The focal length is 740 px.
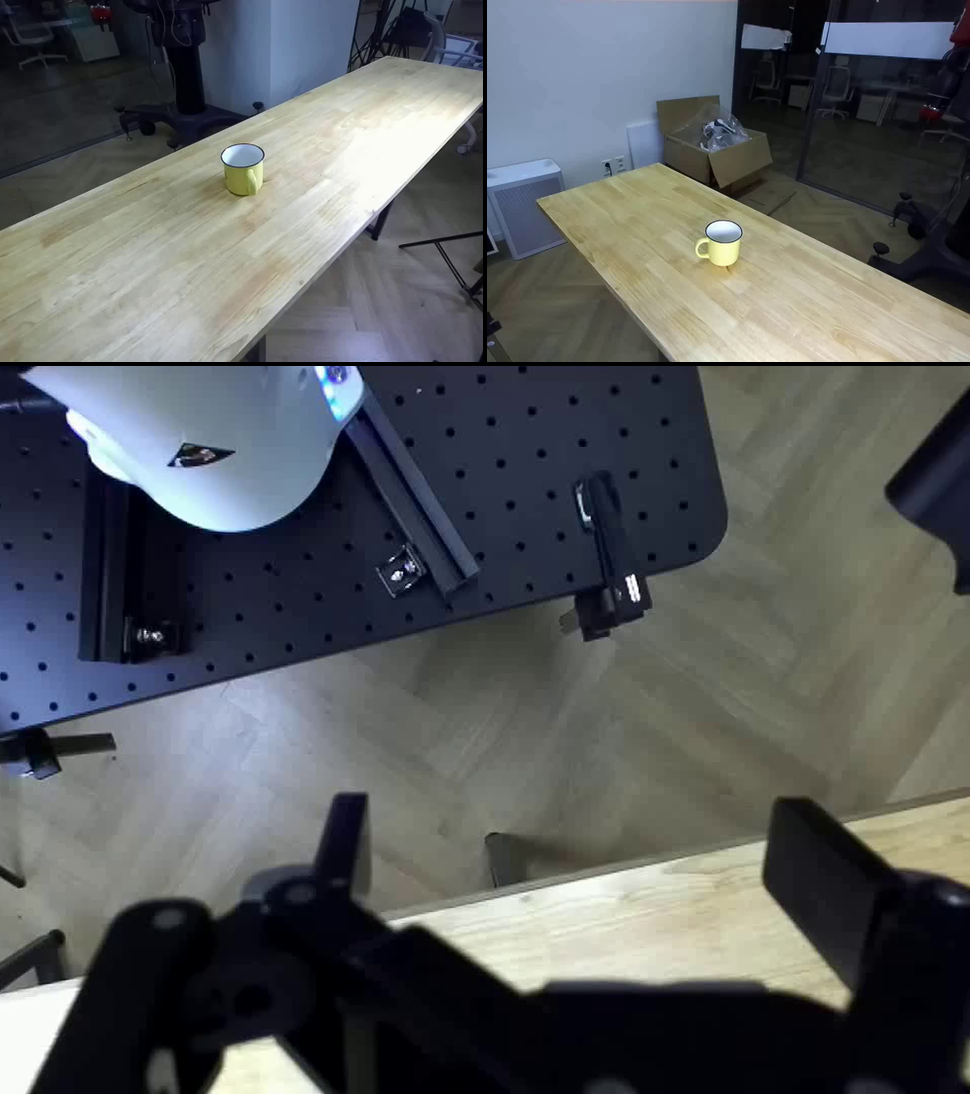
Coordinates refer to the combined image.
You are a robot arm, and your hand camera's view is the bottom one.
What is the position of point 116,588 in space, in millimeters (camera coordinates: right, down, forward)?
(-257, -98, 502)

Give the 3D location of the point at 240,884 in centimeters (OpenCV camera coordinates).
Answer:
(-45.5, 28.9, 135.0)

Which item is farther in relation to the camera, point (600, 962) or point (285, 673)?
point (285, 673)

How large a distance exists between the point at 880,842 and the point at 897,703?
2.823 feet

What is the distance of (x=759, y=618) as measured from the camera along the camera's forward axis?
1377 millimetres

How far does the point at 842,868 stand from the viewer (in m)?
0.136

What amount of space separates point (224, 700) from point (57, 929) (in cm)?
53.7

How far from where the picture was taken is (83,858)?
4.400 ft

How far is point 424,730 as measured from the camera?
1.356 meters

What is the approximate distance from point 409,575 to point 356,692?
2.730 feet

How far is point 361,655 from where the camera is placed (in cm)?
135.0

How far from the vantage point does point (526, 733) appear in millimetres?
1363

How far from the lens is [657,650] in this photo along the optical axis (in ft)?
4.498

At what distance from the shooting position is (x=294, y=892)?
0.370 feet

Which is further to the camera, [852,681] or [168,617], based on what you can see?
[852,681]

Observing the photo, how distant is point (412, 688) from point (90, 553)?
0.868m

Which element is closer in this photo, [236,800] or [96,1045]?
[96,1045]

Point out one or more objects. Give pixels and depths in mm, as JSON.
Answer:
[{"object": "white housing", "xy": [217, 456], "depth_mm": 419}, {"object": "perforated plate", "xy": [288, 588], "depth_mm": 546}, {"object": "floor", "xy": [491, 741], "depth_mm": 1361}]
